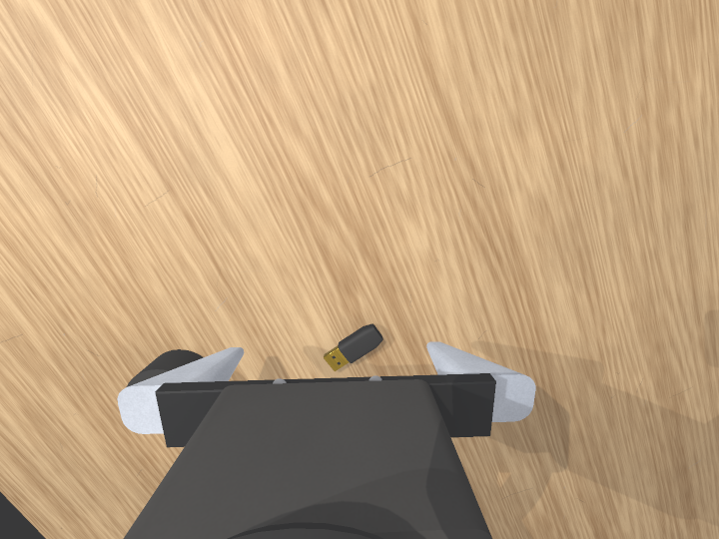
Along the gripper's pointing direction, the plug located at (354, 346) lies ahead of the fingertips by two centimetres.
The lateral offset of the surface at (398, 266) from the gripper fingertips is four centimetres to the right.
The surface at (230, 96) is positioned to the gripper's left.
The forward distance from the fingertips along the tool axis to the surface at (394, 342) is three centimetres.
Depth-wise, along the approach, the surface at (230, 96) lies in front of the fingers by three centimetres.
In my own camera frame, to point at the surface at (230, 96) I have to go up.
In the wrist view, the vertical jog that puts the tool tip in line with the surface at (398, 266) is four centimetres up.
